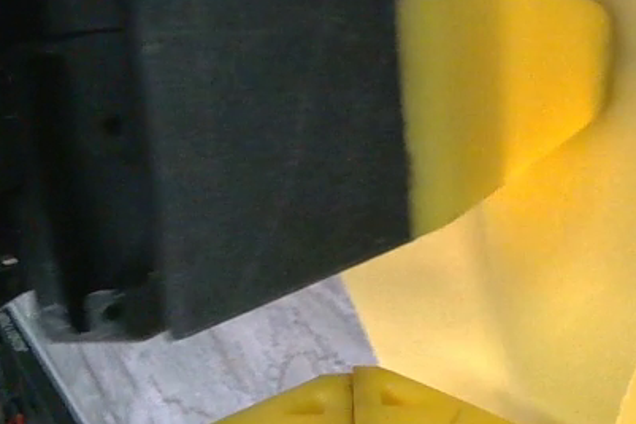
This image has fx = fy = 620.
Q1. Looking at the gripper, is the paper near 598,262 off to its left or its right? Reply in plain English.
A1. With the gripper as reference, the paper near 598,262 sits to the right.

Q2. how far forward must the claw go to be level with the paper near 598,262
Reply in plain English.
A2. The forward offset of the paper near 598,262 from the gripper's fingertips along the approach axis is 1.4 cm.

